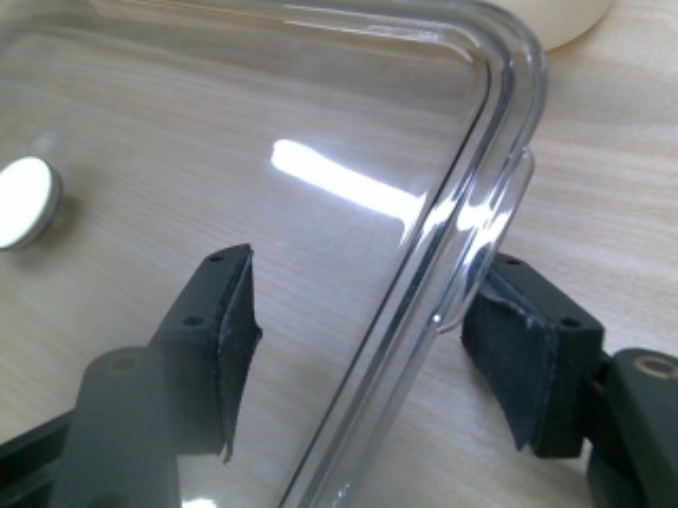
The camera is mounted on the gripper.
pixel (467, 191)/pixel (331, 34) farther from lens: pixel (331, 34)
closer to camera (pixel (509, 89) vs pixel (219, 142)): pixel (509, 89)
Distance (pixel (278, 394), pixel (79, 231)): 10.1 cm
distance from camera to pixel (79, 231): 16.2 cm
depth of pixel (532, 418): 7.2 cm
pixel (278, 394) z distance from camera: 11.6 cm
